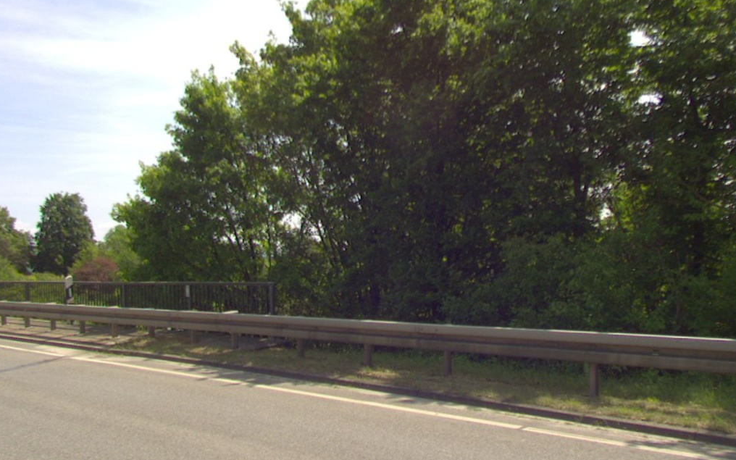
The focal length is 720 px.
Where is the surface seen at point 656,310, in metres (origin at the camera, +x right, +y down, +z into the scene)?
(4.12, 1.12, 10.38)

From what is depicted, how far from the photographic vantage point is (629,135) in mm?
11117

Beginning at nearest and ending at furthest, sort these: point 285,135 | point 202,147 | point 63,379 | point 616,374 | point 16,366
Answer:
point 616,374 → point 63,379 → point 16,366 → point 285,135 → point 202,147

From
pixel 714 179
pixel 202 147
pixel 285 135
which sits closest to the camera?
pixel 714 179

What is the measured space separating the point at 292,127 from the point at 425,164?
464 centimetres

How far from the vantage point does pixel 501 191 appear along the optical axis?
41.2 feet

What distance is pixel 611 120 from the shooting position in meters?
10.9

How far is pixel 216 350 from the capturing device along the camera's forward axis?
44.2ft

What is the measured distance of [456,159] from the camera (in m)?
12.6

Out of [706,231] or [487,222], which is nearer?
[706,231]

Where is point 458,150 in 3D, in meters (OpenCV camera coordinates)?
(1.54, -1.30, 12.36)

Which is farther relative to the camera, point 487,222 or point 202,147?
point 202,147

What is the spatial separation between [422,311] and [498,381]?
2.99 meters

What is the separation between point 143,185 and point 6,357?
6.06 m

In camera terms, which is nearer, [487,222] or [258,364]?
[258,364]

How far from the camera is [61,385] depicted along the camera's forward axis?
10418mm

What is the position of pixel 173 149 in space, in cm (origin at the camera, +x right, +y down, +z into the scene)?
(-514, -207, 1912)

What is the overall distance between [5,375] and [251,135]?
6.63 meters

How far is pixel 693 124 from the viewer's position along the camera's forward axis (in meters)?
12.2

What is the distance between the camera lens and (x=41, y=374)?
11.8m

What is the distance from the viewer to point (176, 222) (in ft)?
61.1

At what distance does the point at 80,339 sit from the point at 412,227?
28.3 feet

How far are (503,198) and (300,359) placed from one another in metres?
4.60
